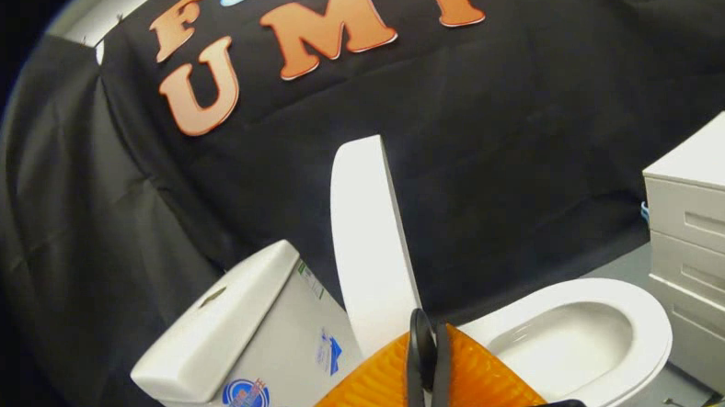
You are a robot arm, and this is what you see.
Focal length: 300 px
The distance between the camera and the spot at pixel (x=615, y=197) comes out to 994 millimetres.
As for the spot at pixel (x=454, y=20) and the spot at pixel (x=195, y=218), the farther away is the spot at pixel (x=195, y=218).
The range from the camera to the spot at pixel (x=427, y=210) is 1036 millimetres.
